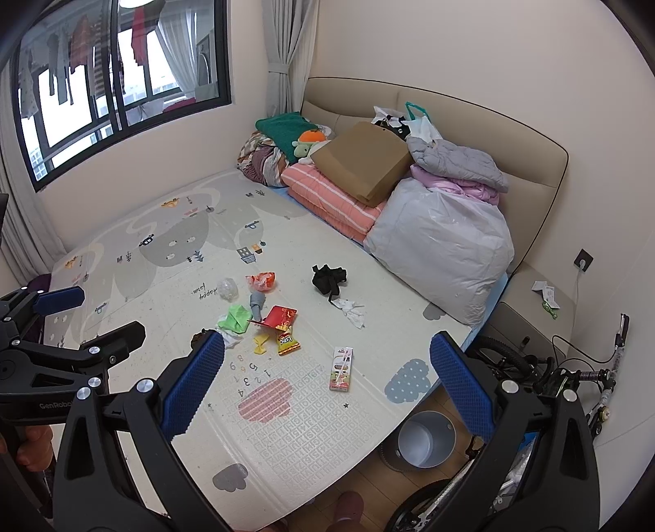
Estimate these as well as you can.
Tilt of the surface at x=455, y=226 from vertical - 65 deg
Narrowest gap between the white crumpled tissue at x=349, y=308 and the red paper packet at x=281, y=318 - 12.9 cm
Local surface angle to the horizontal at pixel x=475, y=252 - 54 deg
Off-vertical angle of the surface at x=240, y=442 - 90 deg
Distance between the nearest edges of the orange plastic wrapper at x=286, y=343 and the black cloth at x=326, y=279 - 16.2 cm
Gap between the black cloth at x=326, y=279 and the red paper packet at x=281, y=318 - 10.8 cm
